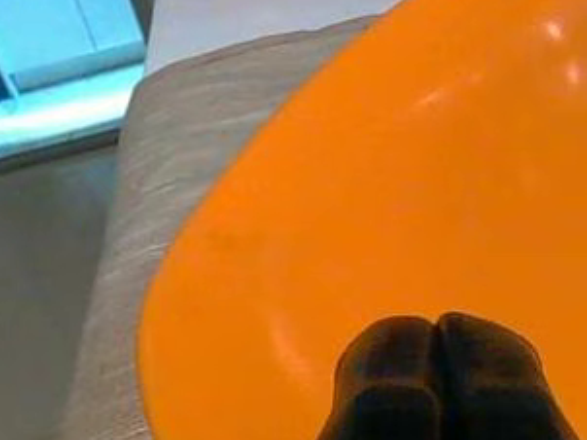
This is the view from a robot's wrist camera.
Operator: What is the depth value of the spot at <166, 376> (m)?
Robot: 0.140 meters
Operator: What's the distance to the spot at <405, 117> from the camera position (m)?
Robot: 0.194 meters
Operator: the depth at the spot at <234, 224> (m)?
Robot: 0.170 meters
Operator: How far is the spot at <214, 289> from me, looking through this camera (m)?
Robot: 0.157 meters
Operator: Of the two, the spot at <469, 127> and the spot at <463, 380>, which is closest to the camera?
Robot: The spot at <463, 380>
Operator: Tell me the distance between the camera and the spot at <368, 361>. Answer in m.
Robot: 0.090 meters
